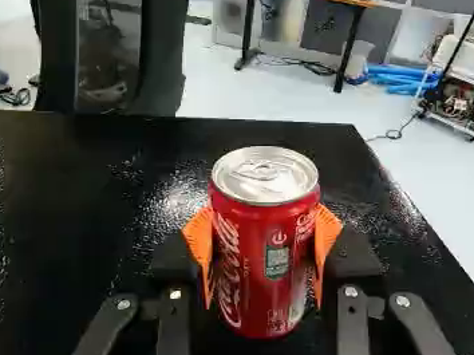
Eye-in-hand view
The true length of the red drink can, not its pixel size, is 0.11 m.
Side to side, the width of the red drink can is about 0.05 m.
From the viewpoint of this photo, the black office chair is 0.51 m away.
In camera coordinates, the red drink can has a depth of 0.15 m.
